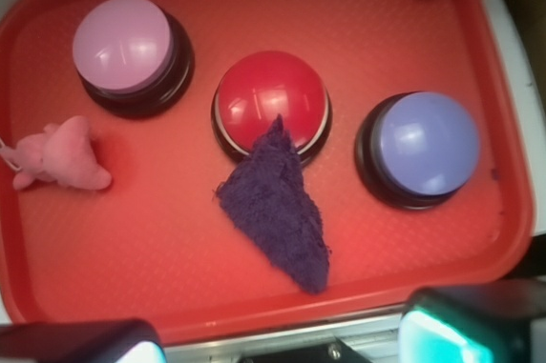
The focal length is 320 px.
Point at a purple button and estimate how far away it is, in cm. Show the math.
Location: (427, 145)
Edges: (390, 107), (465, 182)
Span in the image = √((465 - 390)² + (182 - 107)²) = 106 px
Physical span ≈ 7.3 cm
Depth = focal length × physical span / span in the image = 320 × 7.3 / 106 = 22.0 cm
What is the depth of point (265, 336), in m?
0.229
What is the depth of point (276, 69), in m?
0.205
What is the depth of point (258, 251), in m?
0.237
